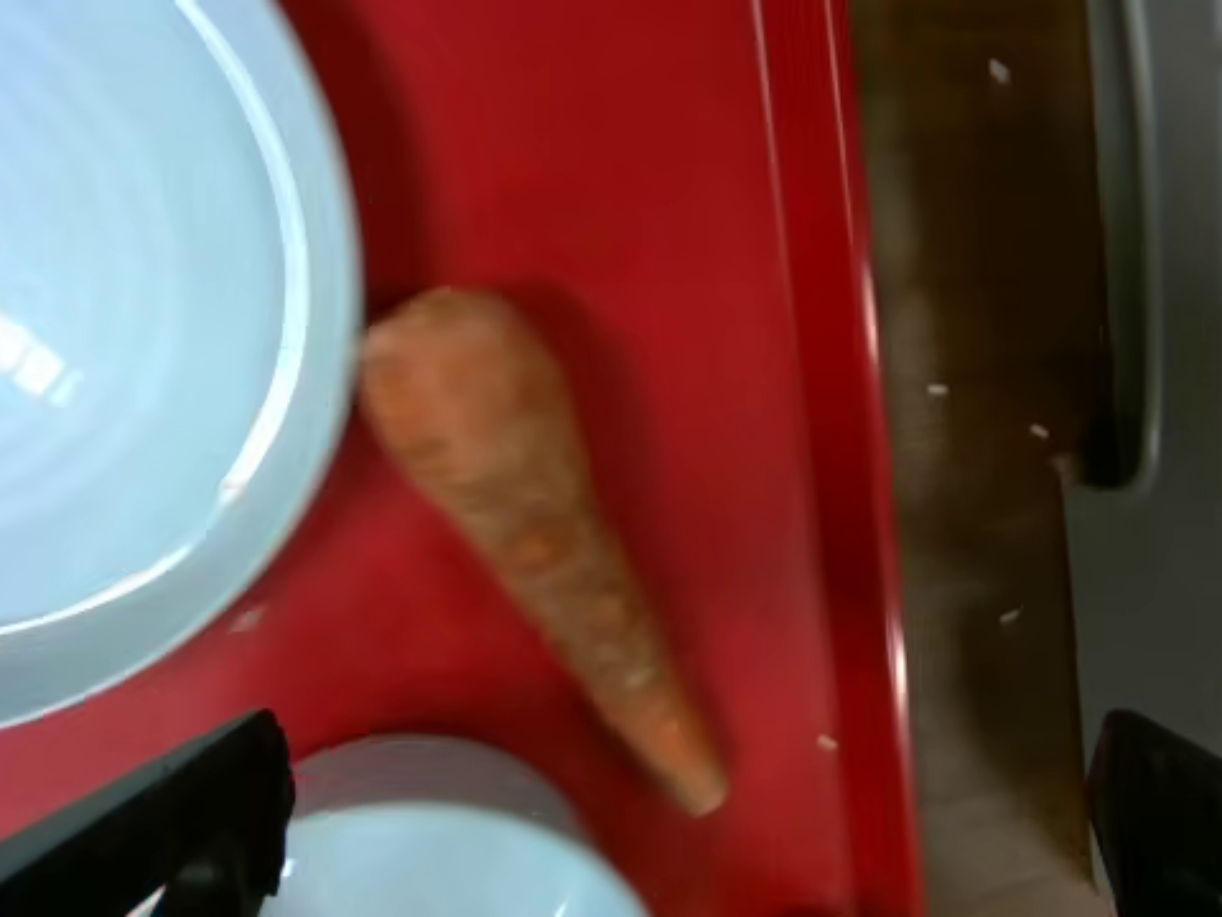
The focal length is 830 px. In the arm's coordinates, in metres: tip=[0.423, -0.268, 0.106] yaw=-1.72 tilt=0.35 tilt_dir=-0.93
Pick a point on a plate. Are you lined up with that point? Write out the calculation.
Plate: at (120, 284)
Going straight down, the gripper lands at: (594, 540)
Error right in the picture ≈ -0.091 m
Error up in the picture ≈ 0.052 m
Picture right, in the arm's axes = (cos(yaw), sin(yaw)) = (cos(-1.72), sin(-1.72)) = (-0.149, -0.989)
Picture up, in the arm's axes = (-sin(yaw), cos(yaw)) = (0.989, -0.149)
Move = error right · picture right + error up · picture up = -0.091 · (-0.149, -0.989) + 0.052 · (0.989, -0.149) = (0.065, 0.082) m
Goal = tip + move = (0.423, -0.268) + (0.065, 0.082) = (0.488, -0.186) m
Length of the move = √(0.065² + 0.082²) = 0.105 m
Lined up (within 0.02 m)? 0.105 ≥ 0.02, so no
